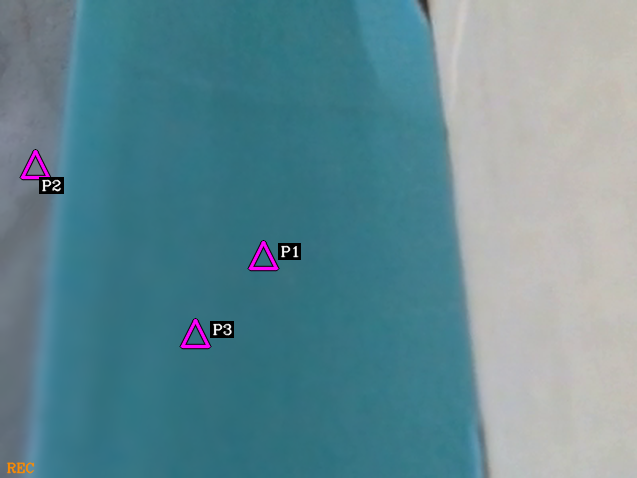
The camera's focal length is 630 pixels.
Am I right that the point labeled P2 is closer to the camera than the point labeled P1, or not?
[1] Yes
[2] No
2
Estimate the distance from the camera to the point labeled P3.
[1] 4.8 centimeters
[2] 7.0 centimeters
1
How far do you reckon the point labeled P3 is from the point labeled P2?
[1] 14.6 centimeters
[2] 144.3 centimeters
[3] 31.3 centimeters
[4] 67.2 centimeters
1
